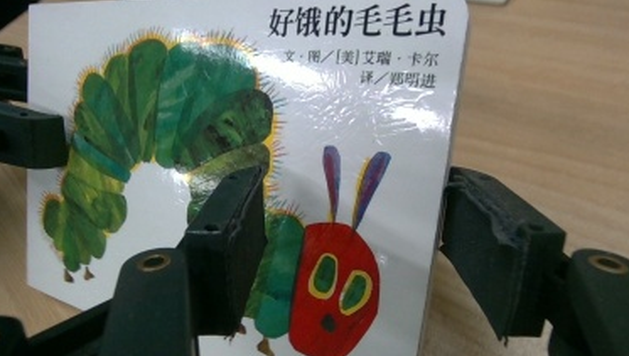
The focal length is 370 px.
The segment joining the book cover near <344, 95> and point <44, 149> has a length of 13.7 cm.
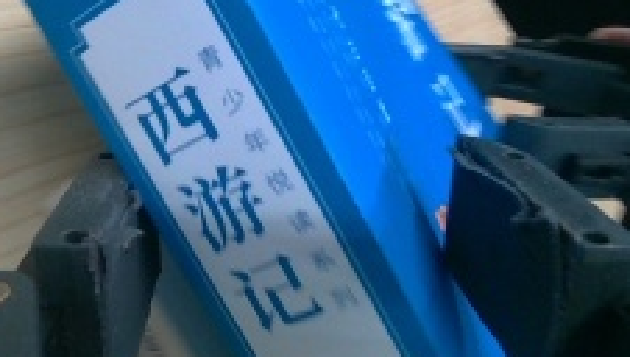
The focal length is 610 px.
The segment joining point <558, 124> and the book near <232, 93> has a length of 12.4 cm.
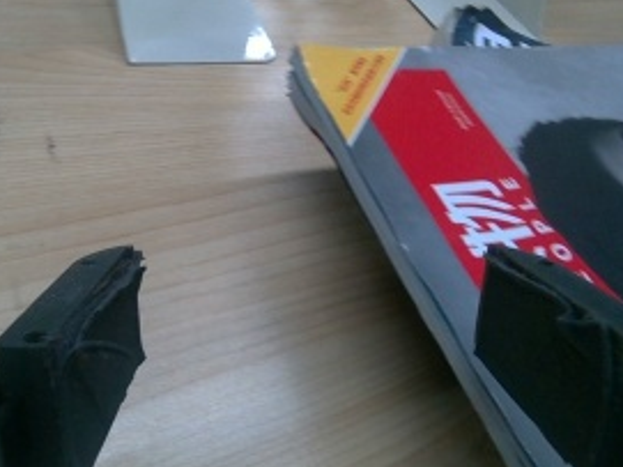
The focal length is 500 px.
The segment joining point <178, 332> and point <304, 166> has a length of 10.5 cm.
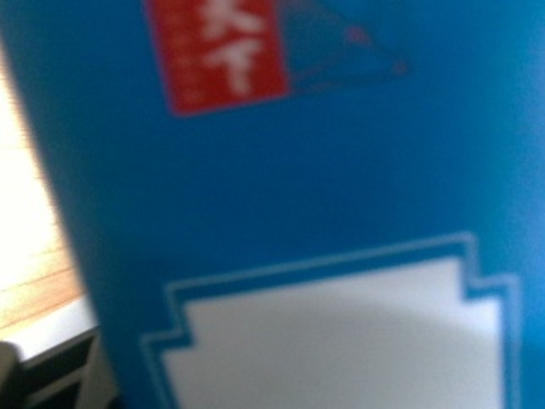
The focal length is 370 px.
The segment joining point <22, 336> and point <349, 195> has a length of 11.6 cm.
